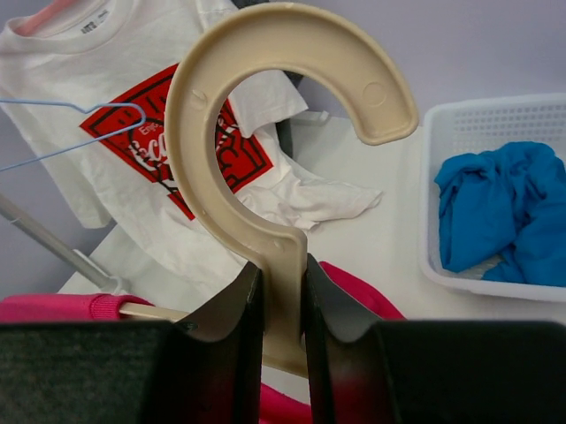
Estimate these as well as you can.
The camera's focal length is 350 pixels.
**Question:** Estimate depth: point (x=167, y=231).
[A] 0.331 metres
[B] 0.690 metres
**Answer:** [B] 0.690 metres

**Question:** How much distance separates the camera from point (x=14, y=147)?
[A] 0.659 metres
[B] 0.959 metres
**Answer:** [A] 0.659 metres

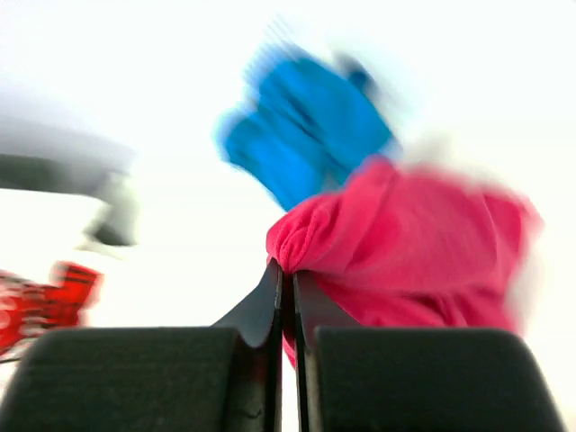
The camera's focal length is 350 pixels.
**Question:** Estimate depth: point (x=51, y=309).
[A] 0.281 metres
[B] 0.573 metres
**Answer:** [B] 0.573 metres

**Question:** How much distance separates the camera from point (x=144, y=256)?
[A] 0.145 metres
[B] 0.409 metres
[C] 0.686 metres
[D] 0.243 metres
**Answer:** [C] 0.686 metres

